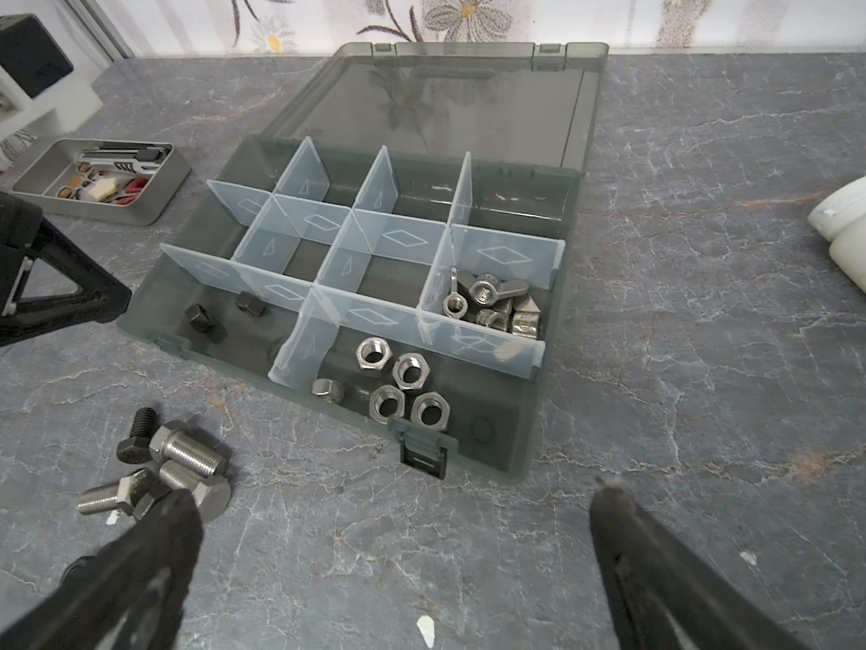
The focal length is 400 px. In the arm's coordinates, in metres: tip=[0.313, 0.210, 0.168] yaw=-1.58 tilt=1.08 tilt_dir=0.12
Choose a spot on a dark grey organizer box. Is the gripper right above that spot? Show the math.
Dark grey organizer box: at (288, 234)
Going straight down, the gripper lands at: (454, 554)
Gap right in the picture ≈ -0.122 m
Gap up in the picture ≈ 0.217 m
Picture right, in the arm's axes = (cos(yaw), sin(yaw)) = (cos(-1.58), sin(-1.58)) = (-0.009, -1.000)
Picture up, in the arm's axes = (-sin(yaw), cos(yaw)) = (1.000, -0.009)
Move = gap right × picture right + gap up × picture up = -0.122 × (-0.009, -1.000) + 0.217 × (1.000, -0.009) = (0.218, 0.120) m
New position = tip + move = (0.313, 0.210) + (0.218, 0.120) = (0.531, 0.330) m
Length of the move = √(0.218² + 0.120²) = 0.249 m
Lined up (within 0.02 m)? 0.249 ≥ 0.02, so no
